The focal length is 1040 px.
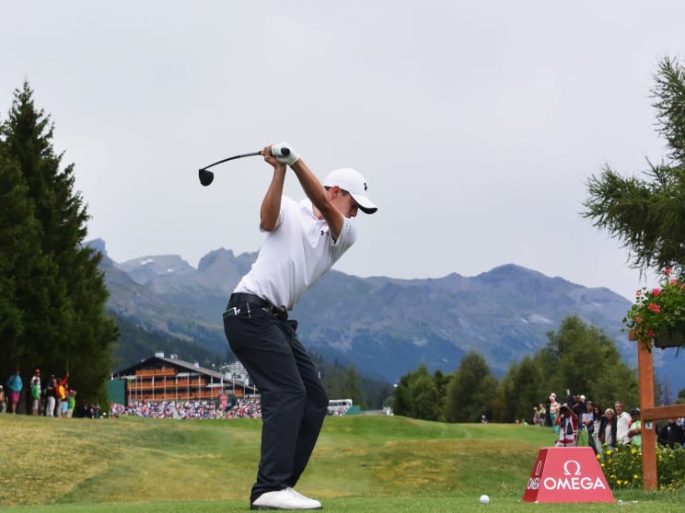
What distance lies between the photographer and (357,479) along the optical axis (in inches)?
1159

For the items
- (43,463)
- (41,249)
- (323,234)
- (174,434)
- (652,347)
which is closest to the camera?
(323,234)

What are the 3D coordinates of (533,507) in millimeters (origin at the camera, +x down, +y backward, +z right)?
(1933, -8020, 1466)

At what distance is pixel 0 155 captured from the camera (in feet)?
145

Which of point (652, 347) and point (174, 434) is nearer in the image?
point (652, 347)

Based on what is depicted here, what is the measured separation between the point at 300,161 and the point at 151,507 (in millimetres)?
4428

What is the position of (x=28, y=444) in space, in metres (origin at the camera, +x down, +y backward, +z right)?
(5.34, -29.40, -8.92)

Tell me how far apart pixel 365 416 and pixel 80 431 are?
2898cm

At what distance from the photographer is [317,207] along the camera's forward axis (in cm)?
740

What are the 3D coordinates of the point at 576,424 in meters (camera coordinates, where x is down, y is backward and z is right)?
(4.98, -30.96, 6.94)

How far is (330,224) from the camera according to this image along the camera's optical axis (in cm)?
747

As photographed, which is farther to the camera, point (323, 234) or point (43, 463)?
point (43, 463)

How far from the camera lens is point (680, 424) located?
3282 centimetres

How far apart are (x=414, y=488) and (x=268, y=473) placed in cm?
2006

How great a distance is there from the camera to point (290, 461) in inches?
298

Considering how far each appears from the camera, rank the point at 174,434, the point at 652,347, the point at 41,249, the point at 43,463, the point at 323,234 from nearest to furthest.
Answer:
the point at 323,234 → the point at 652,347 → the point at 43,463 → the point at 174,434 → the point at 41,249

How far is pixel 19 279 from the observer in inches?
1818

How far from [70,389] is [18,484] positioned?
1315 inches

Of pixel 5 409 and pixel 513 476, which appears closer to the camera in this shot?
pixel 513 476

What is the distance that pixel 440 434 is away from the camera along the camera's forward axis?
58.1m

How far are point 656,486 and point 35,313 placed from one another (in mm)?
38192

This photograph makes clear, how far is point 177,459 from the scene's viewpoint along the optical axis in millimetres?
31691

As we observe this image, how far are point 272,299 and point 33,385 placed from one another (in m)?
39.8
